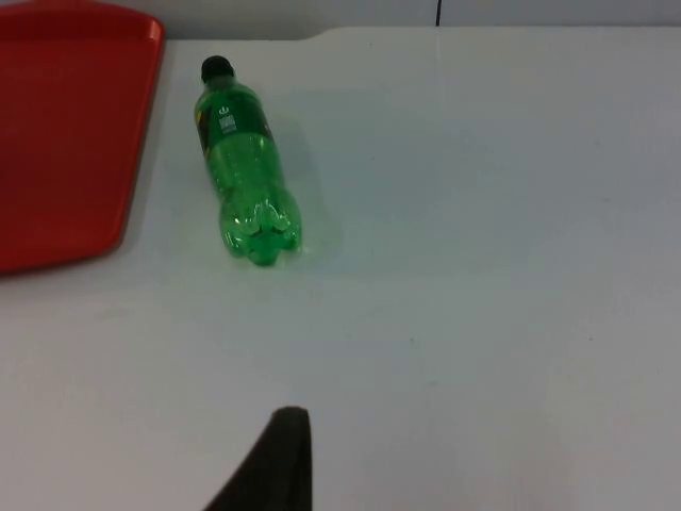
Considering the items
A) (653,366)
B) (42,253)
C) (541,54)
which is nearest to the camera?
(653,366)

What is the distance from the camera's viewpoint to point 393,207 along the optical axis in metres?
0.544

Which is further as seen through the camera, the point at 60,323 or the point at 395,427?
the point at 60,323

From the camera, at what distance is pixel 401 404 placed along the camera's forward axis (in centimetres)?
42.7

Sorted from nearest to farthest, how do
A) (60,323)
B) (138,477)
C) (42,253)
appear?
1. (138,477)
2. (60,323)
3. (42,253)

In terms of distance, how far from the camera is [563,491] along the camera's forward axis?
390 millimetres

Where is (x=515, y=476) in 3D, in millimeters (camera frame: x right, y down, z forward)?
(107, 123, 396)

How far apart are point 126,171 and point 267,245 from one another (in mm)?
169

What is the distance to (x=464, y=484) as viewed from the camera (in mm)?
393

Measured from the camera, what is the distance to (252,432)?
1.364 feet

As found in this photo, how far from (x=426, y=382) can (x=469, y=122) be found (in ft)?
0.942

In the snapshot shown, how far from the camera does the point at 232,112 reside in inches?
20.85

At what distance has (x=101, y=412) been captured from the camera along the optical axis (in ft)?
1.400

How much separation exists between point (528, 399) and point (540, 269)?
115 mm

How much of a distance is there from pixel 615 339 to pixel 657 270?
0.255ft

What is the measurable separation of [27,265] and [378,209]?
0.276m

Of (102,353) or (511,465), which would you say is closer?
(511,465)

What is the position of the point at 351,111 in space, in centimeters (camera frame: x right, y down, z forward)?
(1.2, -15.8, 62.9)

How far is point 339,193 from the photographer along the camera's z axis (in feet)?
1.825

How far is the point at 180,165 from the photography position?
0.580 m

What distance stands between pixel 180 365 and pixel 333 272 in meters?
0.134

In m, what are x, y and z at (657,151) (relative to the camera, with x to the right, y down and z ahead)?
(0.283, -0.109, 0.584)

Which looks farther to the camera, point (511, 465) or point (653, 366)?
point (653, 366)
